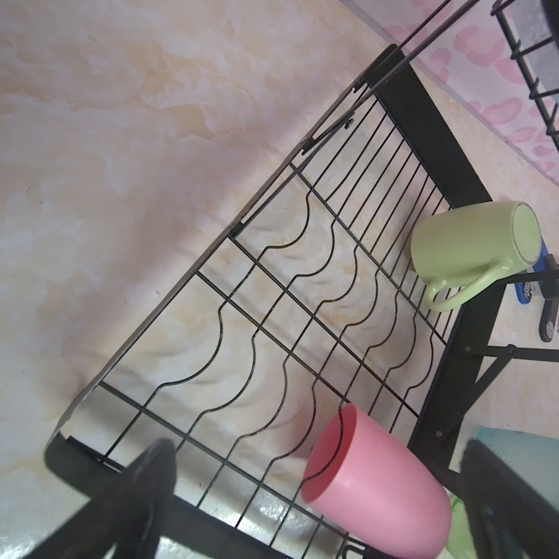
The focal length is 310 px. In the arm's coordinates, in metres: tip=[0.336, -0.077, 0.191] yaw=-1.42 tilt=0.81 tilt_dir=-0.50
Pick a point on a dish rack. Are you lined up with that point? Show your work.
Dish rack: pixel (296, 303)
Spot straight below the gripper: (188, 380)
Offset right in the image ≈ 0.092 m
Offset up in the image ≈ 0.059 m
Image right, in the arm's axes = (cos(yaw), sin(yaw)) = (cos(-1.42), sin(-1.42)) = (0.150, -0.989)
Image up, in the arm's axes = (-sin(yaw), cos(yaw)) = (0.989, 0.150)
Move = offset right · image right + offset up · image up = 0.092 · (0.150, -0.989) + 0.059 · (0.989, 0.150) = (0.072, -0.082) m
New position = tip + move = (0.336, -0.077) + (0.072, -0.082) = (0.408, -0.159) m
Distance to move = √(0.072² + (-0.082)²) = 0.109 m
Lined up (within 0.02 m)? 0.109 ≥ 0.02, so no
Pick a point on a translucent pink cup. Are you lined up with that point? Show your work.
Translucent pink cup: pixel (374, 492)
Spot straight below the gripper: (188, 380)
Offset right in the image ≈ 0.115 m
Offset up in the image ≈ -0.073 m
Image right, in the arm's axes = (cos(yaw), sin(yaw)) = (cos(-1.42), sin(-1.42)) = (0.150, -0.989)
Image up, in the arm's axes = (-sin(yaw), cos(yaw)) = (0.989, 0.150)
Move = offset right · image right + offset up · image up = 0.115 · (0.150, -0.989) + (-0.073) · (0.989, 0.150) = (-0.055, -0.125) m
New position = tip + move = (0.336, -0.077) + (-0.055, -0.125) = (0.281, -0.202) m
Distance to move = √((-0.055)² + (-0.125)²) = 0.137 m
Lined up (within 0.02 m)? 0.137 ≥ 0.02, so no
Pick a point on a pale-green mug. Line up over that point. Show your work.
Pale-green mug: pixel (477, 243)
Spot straight below the gripper: (188, 380)
Offset right in the image ≈ 0.240 m
Offset up in the image ≈ 0.112 m
Image right, in the arm's axes = (cos(yaw), sin(yaw)) = (cos(-1.42), sin(-1.42)) = (0.150, -0.989)
Image up, in the arm's axes = (-sin(yaw), cos(yaw)) = (0.989, 0.150)
Move = offset right · image right + offset up · image up = 0.240 · (0.150, -0.989) + 0.112 · (0.989, 0.150) = (0.147, -0.221) m
New position = tip + move = (0.336, -0.077) + (0.147, -0.221) = (0.483, -0.298) m
Distance to move = √(0.147² + (-0.221)²) = 0.265 m
Lined up already (within 0.02 m)? 0.265 ≥ 0.02, so no
